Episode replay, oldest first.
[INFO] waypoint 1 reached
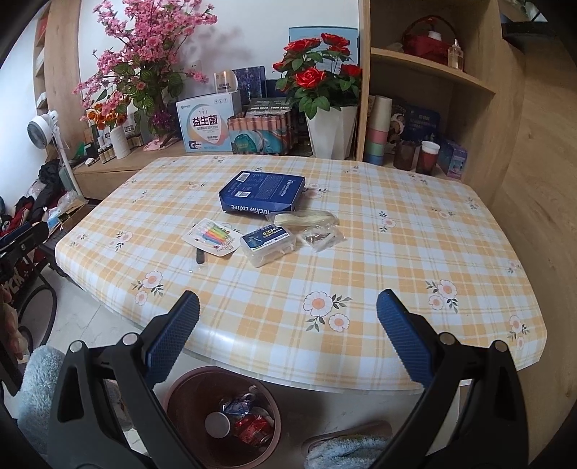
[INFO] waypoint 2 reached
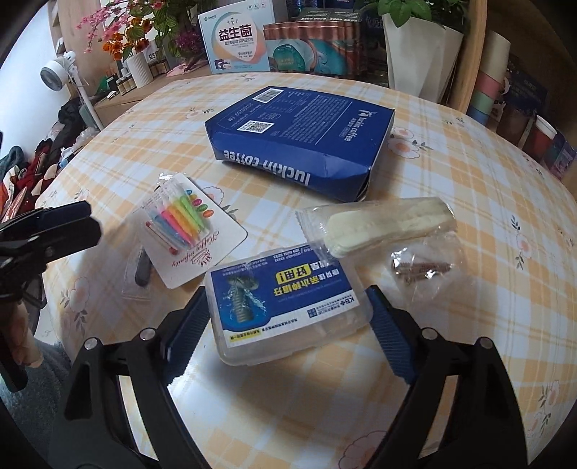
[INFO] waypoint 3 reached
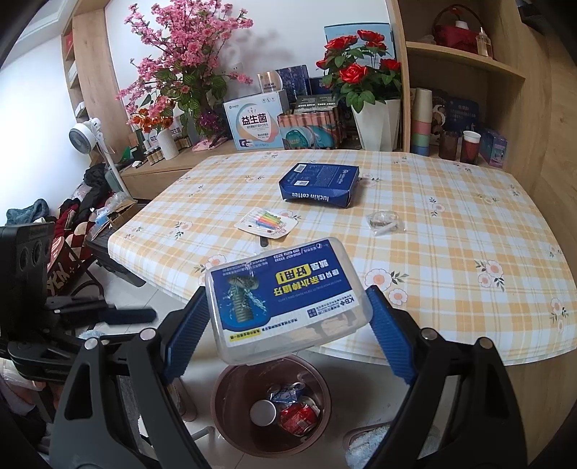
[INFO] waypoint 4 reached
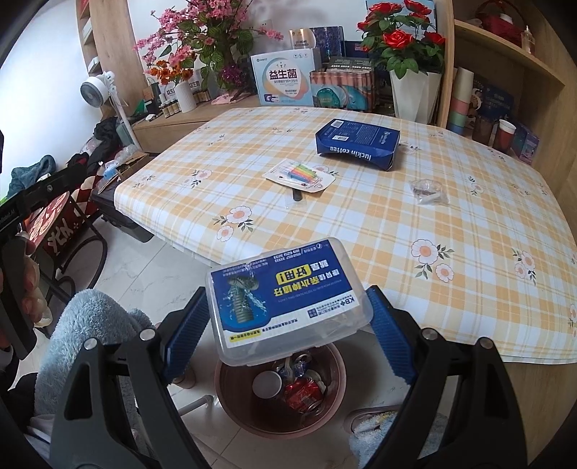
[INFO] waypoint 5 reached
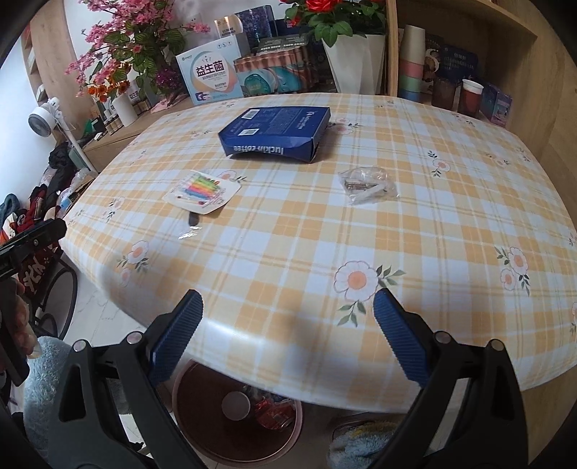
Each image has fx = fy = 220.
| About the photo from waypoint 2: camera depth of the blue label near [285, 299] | 10.1cm. |
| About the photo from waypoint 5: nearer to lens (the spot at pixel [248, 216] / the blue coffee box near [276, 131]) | The spot at pixel [248, 216]. |
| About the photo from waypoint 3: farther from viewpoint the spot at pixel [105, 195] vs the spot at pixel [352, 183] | The spot at pixel [105, 195]. |
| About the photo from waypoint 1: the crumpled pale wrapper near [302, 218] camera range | 37.7cm. |
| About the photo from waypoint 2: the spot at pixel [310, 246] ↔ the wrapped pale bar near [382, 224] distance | 4.4cm. |
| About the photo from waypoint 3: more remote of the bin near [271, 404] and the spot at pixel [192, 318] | The bin near [271, 404]. |
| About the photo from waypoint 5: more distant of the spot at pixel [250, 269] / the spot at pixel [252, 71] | The spot at pixel [252, 71]. |
